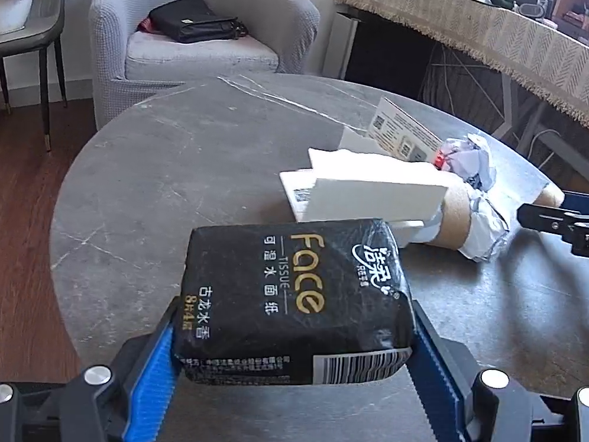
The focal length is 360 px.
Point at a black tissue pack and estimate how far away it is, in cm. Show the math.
Position in the image: (292, 298)
Edges: (178, 308), (410, 299)
Size in pixels = √((410 - 178)² + (308 - 299)²) = 232 px
Actual size ≈ 6.8 cm
Depth = focal length × actual size / size in pixels = 360 × 6.8 / 232 = 10.6 cm
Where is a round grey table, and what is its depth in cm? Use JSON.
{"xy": [156, 221], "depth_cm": 20.1}
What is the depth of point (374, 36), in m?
1.471
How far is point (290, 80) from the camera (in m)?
0.429
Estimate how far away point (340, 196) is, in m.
0.170
